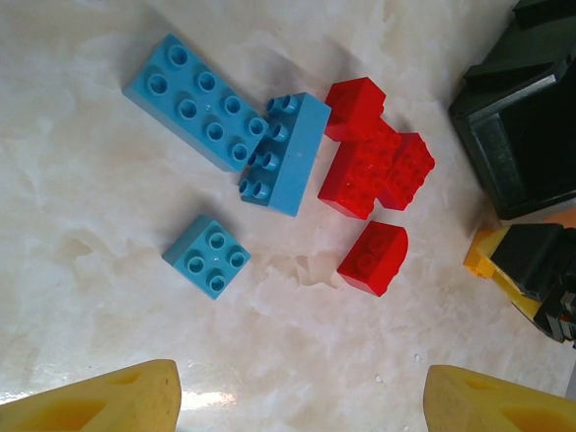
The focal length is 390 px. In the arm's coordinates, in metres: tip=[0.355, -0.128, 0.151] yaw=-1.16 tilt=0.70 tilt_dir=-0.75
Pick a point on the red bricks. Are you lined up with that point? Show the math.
Red bricks: pixel (371, 168)
Going straight down, the gripper lands at: (142, 265)
Error right in the image ≈ 0.141 m
Error up in the image ≈ 0.049 m
Image right, in the arm's axes = (cos(yaw), sin(yaw)) = (cos(-1.16), sin(-1.16)) = (0.399, -0.917)
Image up, in the arm's axes = (-sin(yaw), cos(yaw)) = (0.917, 0.399)
Move = error right × image right + error up × image up = 0.141 × (0.399, -0.917) + 0.049 × (0.917, 0.399) = (0.101, -0.110) m
Goal = tip + move = (0.355, -0.128) + (0.101, -0.110) = (0.456, -0.238) m
Length of the move = √(0.101² + (-0.110)²) = 0.149 m
Lined up (within 0.02 m)? 0.149 ≥ 0.02, so no
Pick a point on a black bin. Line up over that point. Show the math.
Black bin: pixel (534, 118)
Going straight down, the gripper lands at: (142, 265)
Error right in the image ≈ 0.369 m
Error up in the image ≈ 0.096 m
Image right, in the arm's axes = (cos(yaw), sin(yaw)) = (cos(-1.16), sin(-1.16)) = (0.399, -0.917)
Image up, in the arm's axes = (-sin(yaw), cos(yaw)) = (0.917, 0.399)
Move = error right × image right + error up × image up = 0.369 × (0.399, -0.917) + 0.096 × (0.917, 0.399) = (0.235, -0.300) m
Goal = tip + move = (0.355, -0.128) + (0.235, -0.300) = (0.590, -0.428) m
Length of the move = √(0.235² + (-0.300)²) = 0.381 m
Lined up before moving (within 0.02 m)? 0.381 ≥ 0.02, so no
